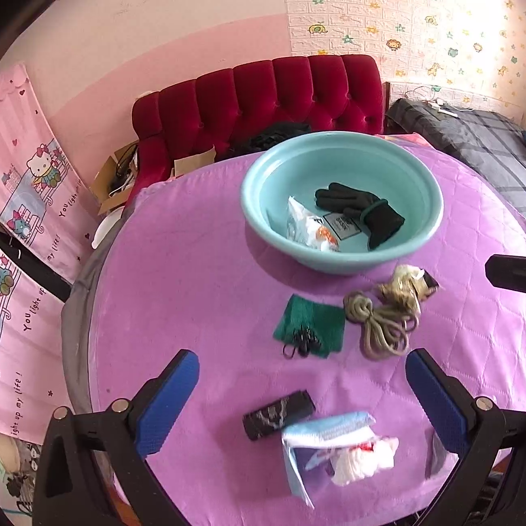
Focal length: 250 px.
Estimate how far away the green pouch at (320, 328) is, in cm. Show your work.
Physical span ~ 7.6 cm
Endpoints: (283, 314), (342, 336)
Apparent span = sqrt((342 - 283)**2 + (336 - 314)**2) = 63 px
Depth = focal length * physical span / apparent span = 250 * 7.6 / 63 = 30.2 cm
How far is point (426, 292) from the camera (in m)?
0.28
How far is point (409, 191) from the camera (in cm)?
34.0
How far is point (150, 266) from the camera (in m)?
0.37
